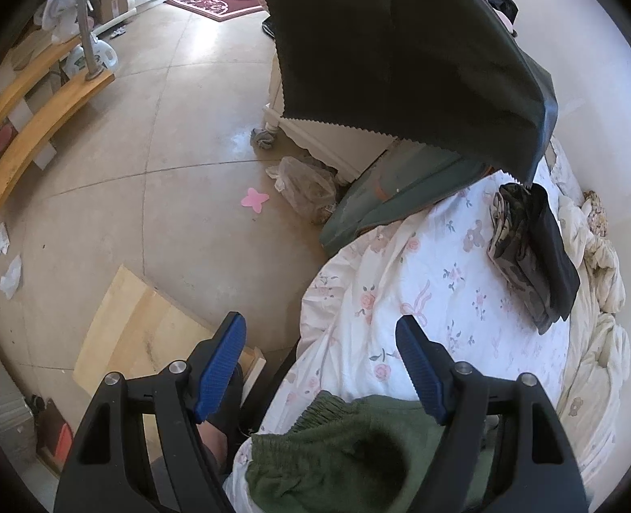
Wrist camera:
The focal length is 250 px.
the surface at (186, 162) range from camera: 64.7 cm
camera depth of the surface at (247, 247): 66.5 cm
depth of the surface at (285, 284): 68.1 cm
